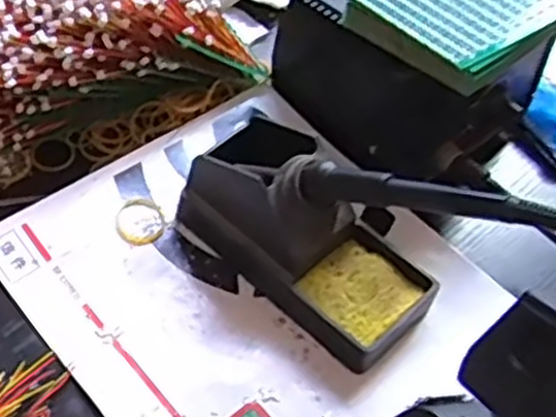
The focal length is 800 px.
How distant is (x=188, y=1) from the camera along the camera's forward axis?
53.1 centimetres

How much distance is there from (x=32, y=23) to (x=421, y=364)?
12.08 inches

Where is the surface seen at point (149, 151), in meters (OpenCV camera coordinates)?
(-0.087, -0.039, 0.531)

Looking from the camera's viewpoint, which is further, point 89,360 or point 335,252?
point 335,252

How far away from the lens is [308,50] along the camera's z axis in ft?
1.826

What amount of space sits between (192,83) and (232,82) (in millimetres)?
32

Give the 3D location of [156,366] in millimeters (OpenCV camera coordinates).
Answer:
(-68, 89, 439)

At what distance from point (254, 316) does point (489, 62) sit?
0.195m

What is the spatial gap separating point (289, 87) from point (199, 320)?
20.6 cm

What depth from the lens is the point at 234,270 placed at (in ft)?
1.608

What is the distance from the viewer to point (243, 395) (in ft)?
1.431

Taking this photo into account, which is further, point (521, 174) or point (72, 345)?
point (521, 174)

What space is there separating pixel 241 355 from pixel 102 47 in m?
0.206

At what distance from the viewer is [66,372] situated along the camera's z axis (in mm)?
427

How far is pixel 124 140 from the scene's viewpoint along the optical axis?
21.17 inches

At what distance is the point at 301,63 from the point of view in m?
0.568

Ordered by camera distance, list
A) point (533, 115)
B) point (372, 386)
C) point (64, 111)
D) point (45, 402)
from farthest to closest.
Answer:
point (533, 115) > point (64, 111) > point (372, 386) > point (45, 402)

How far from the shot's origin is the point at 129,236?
0.490m

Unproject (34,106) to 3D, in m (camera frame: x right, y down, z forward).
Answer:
(-0.158, -0.066, 0.503)

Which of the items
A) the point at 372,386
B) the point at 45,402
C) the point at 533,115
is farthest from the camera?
the point at 533,115

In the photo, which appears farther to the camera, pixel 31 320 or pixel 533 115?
pixel 533 115

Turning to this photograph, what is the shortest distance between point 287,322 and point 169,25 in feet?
0.655

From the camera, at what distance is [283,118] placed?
0.580m
